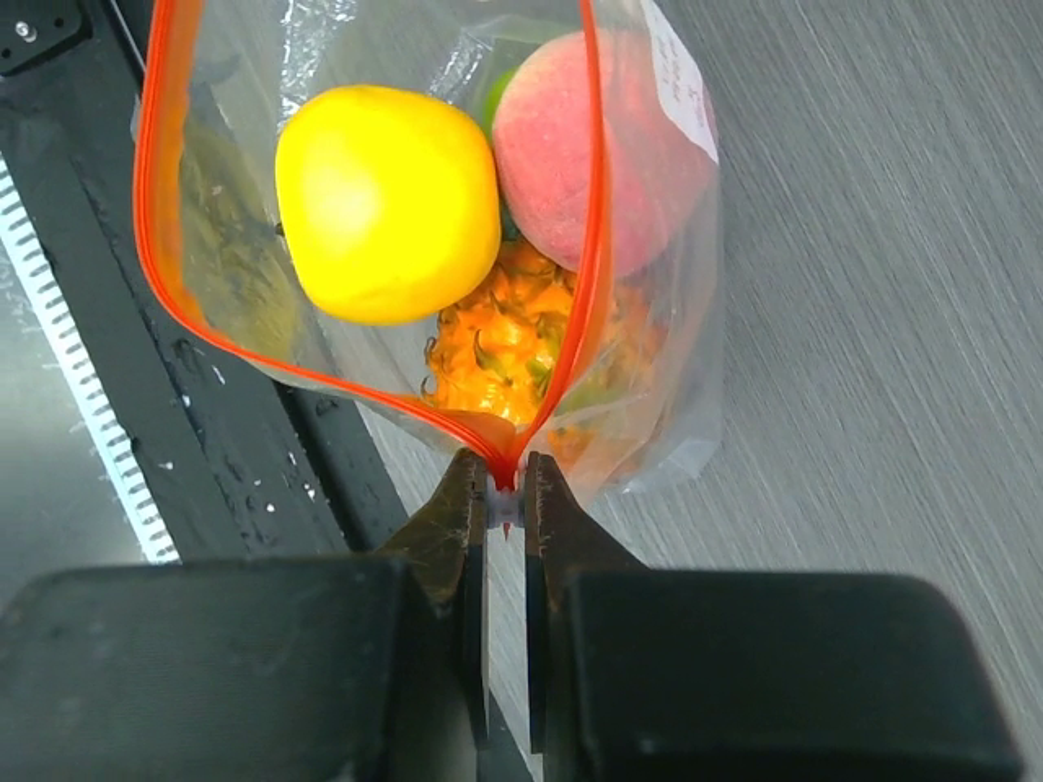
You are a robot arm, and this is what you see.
Input: Determine the physical width of the round yellow fruit at pixel column 385, row 171. Answer in meters. Roughly is fine. Digits only.
Output: 0.07
